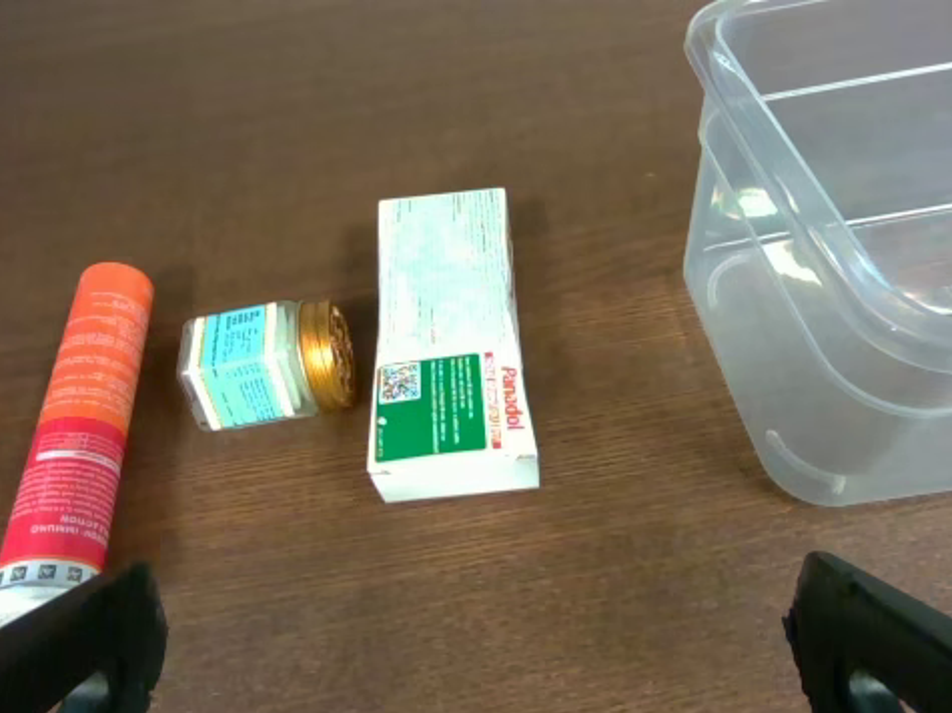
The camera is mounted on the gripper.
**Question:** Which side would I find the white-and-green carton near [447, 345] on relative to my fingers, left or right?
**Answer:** left

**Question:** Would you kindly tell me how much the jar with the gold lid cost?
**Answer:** I can't tell its price from the photo.

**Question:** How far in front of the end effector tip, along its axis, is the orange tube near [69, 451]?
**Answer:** 10.4cm

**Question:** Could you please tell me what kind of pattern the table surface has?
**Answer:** The table surface has a streaky wood-grain pattern.

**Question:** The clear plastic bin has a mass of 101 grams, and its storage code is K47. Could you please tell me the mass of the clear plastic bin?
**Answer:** 101 grams

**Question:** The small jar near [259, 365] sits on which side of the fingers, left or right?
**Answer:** left

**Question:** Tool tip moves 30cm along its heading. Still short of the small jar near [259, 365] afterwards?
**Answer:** no

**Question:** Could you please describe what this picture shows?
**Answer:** A tube, a small gold-lidded jar, a Panadol box and a clear plastic bin sit on a dark brown wooden table, with dark gripper tips at the lower edges.

